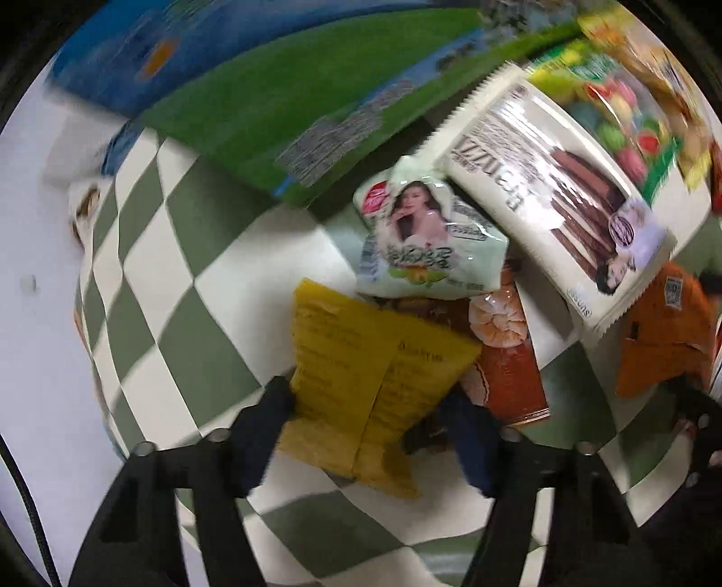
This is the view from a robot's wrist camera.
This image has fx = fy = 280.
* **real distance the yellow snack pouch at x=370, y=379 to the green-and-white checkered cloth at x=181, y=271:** 122 mm.
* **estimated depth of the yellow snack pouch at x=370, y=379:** 97 mm.
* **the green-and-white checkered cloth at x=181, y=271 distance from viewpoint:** 134 mm.
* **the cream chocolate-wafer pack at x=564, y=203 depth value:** 80 mm.
